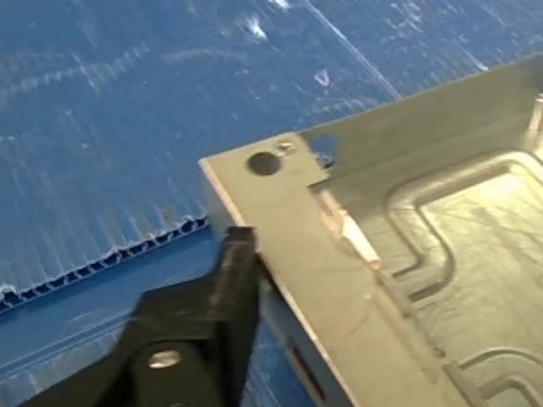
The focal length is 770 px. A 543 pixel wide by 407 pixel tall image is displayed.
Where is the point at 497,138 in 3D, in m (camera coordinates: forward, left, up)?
(0.209, -0.063, 0.018)

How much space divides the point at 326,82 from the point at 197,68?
40mm

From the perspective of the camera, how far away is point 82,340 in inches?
7.12

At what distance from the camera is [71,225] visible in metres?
0.203

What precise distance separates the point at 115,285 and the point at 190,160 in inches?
1.76

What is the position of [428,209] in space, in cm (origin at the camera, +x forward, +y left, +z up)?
(20.0, -4.2, -0.2)

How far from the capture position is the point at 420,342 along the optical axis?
0.148m

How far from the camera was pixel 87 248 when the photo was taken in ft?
0.647

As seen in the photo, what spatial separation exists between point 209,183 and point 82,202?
0.145ft

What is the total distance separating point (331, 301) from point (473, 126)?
0.075 meters

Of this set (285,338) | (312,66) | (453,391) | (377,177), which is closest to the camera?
(453,391)

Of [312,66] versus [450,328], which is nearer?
[450,328]

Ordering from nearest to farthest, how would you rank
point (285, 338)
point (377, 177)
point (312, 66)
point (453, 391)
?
point (453, 391), point (285, 338), point (377, 177), point (312, 66)

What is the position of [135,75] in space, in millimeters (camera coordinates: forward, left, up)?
(244, 41, 39)

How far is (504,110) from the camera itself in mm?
204

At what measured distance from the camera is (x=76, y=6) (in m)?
0.269

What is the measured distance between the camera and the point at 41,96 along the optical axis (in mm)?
238

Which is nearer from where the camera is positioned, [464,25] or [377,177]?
[377,177]

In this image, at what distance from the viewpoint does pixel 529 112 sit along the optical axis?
0.209 m

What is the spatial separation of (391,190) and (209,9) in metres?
0.105

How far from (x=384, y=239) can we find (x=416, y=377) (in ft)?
0.183

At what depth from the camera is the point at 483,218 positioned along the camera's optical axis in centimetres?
19.9

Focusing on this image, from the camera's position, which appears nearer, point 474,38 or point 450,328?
point 450,328
